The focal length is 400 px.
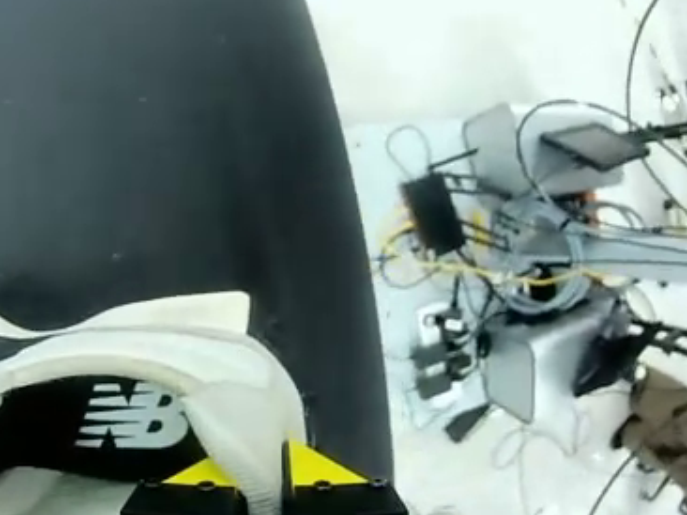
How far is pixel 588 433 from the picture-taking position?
53.25 inches

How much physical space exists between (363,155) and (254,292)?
0.768 metres

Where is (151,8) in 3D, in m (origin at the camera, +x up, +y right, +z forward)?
(0.183, -0.125, 0.218)

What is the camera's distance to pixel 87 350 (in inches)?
3.71

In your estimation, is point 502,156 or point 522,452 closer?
point 502,156

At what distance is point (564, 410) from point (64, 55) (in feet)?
5.509

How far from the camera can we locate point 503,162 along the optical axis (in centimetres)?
84.9

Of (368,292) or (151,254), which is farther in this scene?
(368,292)

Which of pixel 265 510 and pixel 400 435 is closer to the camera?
pixel 265 510

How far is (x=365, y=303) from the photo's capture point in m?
0.262

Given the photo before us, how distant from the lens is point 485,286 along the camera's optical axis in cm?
102.2

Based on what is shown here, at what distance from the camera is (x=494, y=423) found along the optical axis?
119.5cm

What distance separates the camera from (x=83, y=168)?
0.209 metres

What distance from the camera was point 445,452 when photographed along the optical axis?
45.28 inches

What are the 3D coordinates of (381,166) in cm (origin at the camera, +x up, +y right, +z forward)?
(22.4, 9.9, 96.2)

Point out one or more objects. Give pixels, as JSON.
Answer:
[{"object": "soft white lace-up shoe", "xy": [171, 344]}]

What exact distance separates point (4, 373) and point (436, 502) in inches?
55.60

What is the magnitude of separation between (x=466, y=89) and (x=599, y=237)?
2.080 feet
